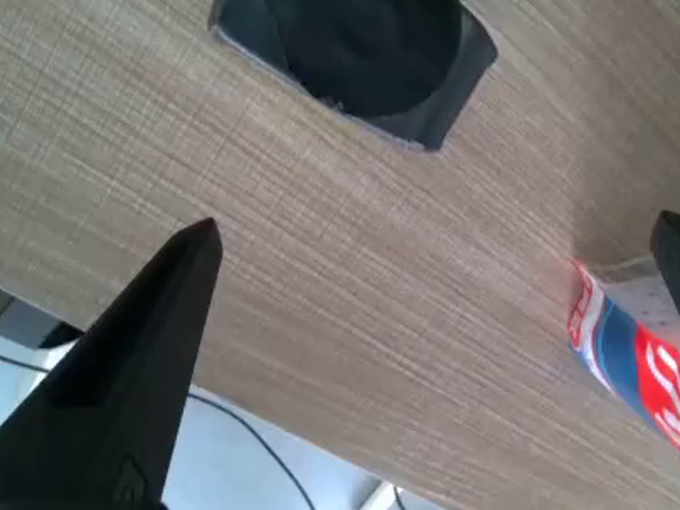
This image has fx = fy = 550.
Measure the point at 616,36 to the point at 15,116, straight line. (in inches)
9.7 inches

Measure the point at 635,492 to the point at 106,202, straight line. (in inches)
12.9 inches

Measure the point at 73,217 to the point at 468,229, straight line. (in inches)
6.7 inches

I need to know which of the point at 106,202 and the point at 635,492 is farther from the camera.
the point at 635,492

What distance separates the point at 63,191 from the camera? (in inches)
9.3 inches

